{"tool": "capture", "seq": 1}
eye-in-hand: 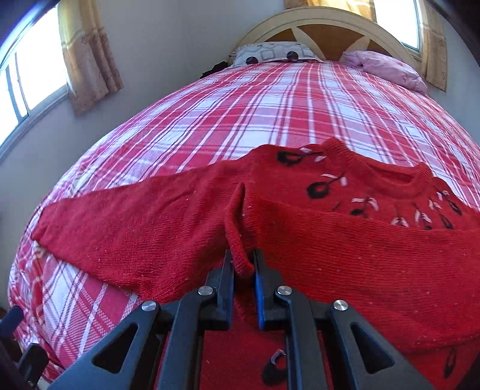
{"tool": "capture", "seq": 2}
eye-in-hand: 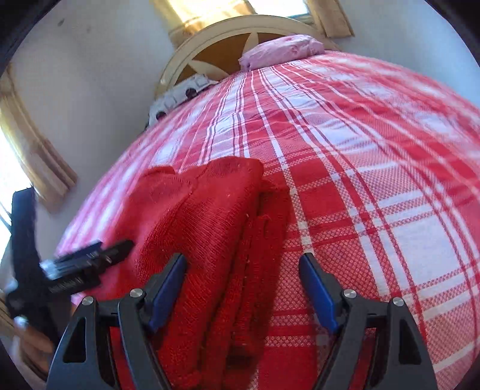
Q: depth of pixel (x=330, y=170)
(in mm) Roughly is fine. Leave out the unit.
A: 149
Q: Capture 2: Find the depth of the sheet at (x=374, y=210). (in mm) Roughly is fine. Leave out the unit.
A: 103
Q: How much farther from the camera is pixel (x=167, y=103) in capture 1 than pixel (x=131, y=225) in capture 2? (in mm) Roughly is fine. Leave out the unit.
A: 311
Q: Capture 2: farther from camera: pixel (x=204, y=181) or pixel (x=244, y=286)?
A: pixel (x=204, y=181)
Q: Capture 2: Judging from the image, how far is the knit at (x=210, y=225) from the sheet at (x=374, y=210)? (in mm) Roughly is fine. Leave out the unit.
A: 113
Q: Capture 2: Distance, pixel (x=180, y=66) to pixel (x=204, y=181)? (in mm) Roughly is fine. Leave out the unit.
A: 1744
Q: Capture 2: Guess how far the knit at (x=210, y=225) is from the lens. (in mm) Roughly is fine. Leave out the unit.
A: 117
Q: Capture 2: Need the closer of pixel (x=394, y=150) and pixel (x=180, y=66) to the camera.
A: pixel (x=394, y=150)
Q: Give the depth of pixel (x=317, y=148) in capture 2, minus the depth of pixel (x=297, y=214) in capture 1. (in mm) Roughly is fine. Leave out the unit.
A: 37
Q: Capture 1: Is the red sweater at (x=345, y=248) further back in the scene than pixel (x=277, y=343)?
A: Yep
